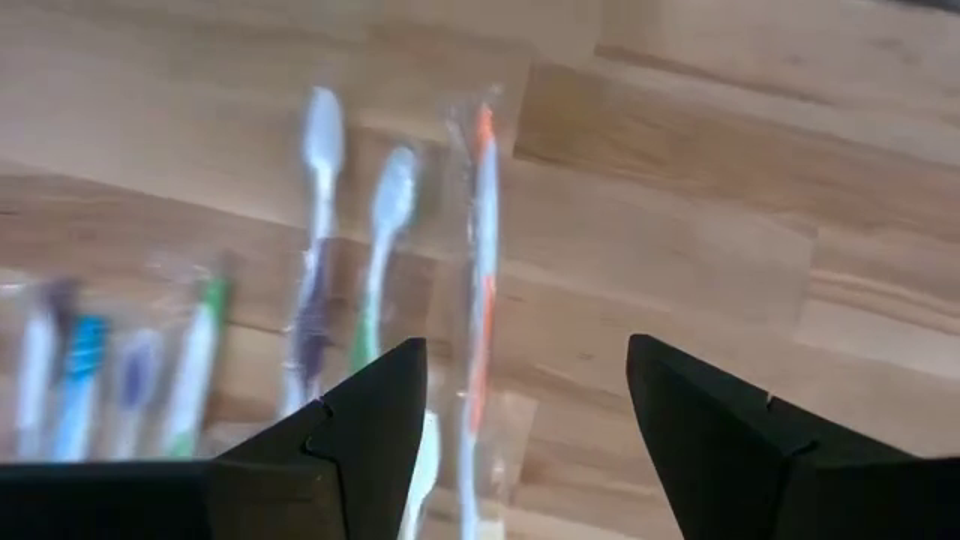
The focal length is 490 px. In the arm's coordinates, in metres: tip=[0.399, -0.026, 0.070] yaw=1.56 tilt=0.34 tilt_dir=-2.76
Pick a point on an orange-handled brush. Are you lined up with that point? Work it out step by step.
Orange-handled brush: at (479, 285)
Going straight down, the gripper lands at: (544, 309)
Error right in the image ≈ -0.024 m
Error up in the image ≈ 0.009 m
Image right, in the arm's axes = (cos(yaw), sin(yaw)) = (cos(1.56), sin(1.56)) = (0.011, 1.000)
Image up, in the arm's axes = (-sin(yaw), cos(yaw)) = (-1.000, 0.011)
Move = error right * image right + error up * image up = -0.024 * (0.011, 1.000) + 0.009 * (-1.000, 0.011) = (-0.009, -0.024) m
Goal = tip + move = (0.399, -0.026) + (-0.009, -0.024) = (0.390, -0.050) m
Length of the move = sqrt((-0.009)^2 + (-0.024)^2) = 0.026 m
Lined up (within 0.02 m)? 0.026 >= 0.02, so no
